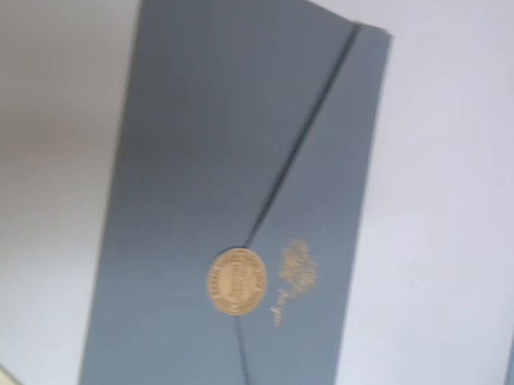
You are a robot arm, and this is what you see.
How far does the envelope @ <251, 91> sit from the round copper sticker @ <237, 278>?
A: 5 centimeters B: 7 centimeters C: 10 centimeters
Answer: B
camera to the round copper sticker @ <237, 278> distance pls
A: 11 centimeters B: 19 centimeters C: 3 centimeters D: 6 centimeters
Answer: B
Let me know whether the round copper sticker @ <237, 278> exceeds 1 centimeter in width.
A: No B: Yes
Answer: B
